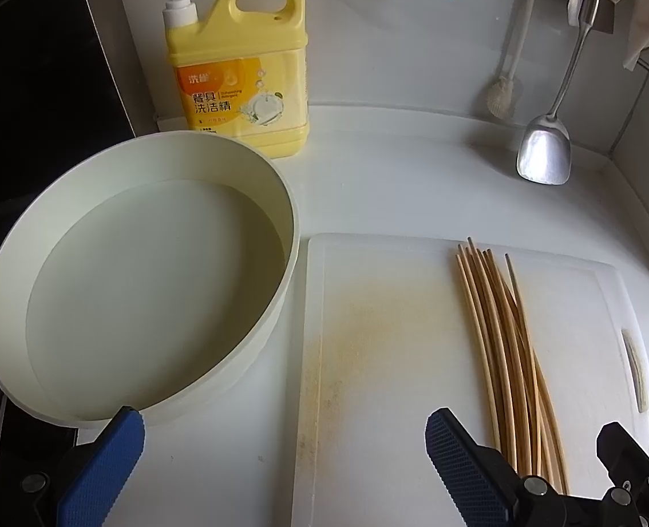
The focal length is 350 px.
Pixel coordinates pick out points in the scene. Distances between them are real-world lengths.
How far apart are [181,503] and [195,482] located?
0.067ft

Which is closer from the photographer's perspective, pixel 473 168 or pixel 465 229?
pixel 465 229

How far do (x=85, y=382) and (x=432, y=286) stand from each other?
1.000ft

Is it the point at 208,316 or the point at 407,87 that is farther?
the point at 407,87

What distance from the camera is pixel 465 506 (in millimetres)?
74

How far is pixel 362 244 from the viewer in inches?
12.82

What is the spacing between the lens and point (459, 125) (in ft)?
1.479

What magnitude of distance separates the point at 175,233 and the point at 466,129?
0.410 m

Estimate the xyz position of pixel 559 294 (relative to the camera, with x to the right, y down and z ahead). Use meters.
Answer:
(0.245, 0.023, 0.304)

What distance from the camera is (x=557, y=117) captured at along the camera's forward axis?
1.226ft

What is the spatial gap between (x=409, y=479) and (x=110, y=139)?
0.465 m

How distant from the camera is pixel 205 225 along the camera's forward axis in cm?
31.6

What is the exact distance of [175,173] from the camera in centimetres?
34.8

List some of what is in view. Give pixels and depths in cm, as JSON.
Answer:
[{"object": "yellow dish soap jug", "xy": [240, 72], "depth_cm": 30.7}, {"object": "round white basin", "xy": [137, 295], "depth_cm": 26.9}, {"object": "board", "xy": [376, 387], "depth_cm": 24.6}]

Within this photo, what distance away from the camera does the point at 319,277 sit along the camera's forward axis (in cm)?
30.2

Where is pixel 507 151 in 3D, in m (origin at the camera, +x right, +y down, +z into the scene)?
(0.283, -0.178, 0.470)

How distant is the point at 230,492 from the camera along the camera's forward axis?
20.2 cm

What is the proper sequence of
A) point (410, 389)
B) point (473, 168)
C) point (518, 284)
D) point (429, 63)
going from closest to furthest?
point (410, 389) → point (518, 284) → point (429, 63) → point (473, 168)
